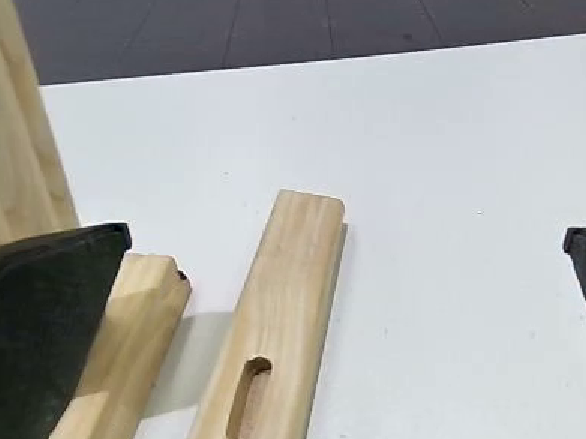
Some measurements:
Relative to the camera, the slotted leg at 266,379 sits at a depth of 17 centimeters.
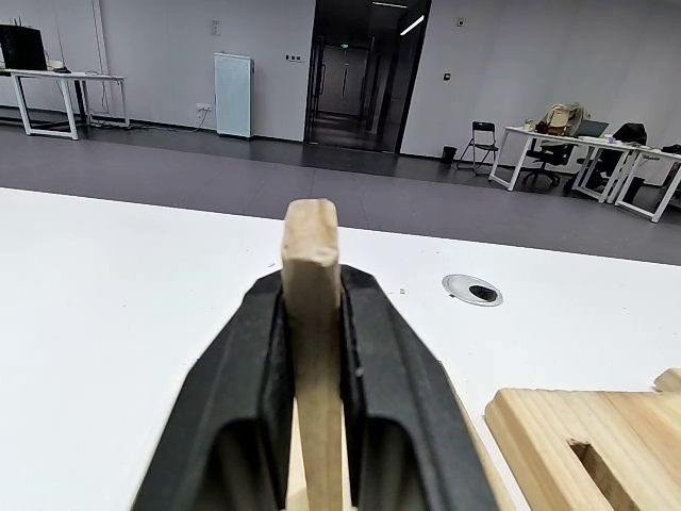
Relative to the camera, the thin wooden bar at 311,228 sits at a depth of 8 centimeters.
